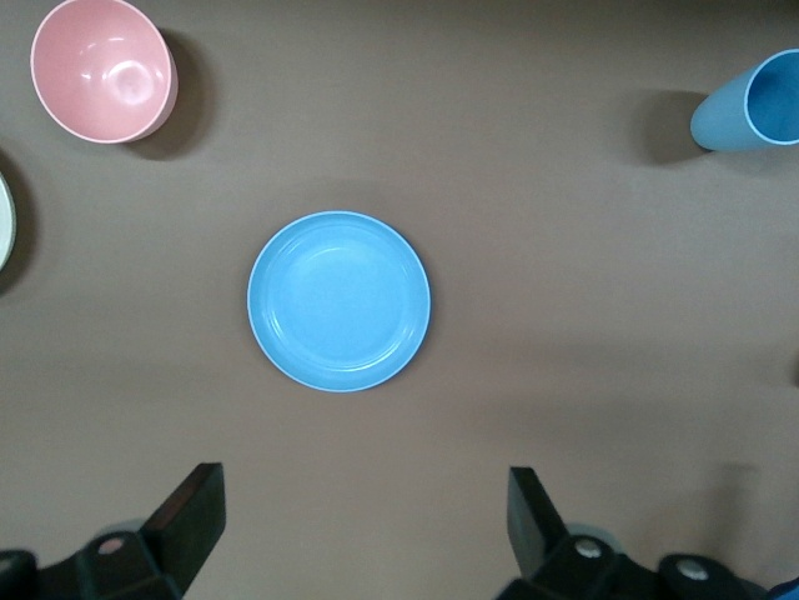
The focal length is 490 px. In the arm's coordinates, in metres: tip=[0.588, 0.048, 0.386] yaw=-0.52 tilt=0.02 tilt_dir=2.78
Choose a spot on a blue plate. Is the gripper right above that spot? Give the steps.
Blue plate: at (340, 290)
Going straight down, the gripper lands at: (397, 314)
Offset right in the image ≈ -0.063 m
Offset up in the image ≈ 0.028 m
Image right, in the arm's axes = (cos(yaw), sin(yaw)) = (cos(-0.52), sin(-0.52)) = (0.868, -0.497)
Image up, in the arm's axes = (-sin(yaw), cos(yaw)) = (0.497, 0.868)
Move = offset right × image right + offset up × image up = -0.063 × (0.868, -0.497) + 0.028 × (0.497, 0.868) = (-0.041, 0.056) m
New position = tip + move = (0.588, 0.048) + (-0.041, 0.056) = (0.547, 0.104) m
Length of the move = √((-0.041)² + 0.056²) = 0.069 m
Lined up (within 0.02 m)? 0.069 ≥ 0.02, so no
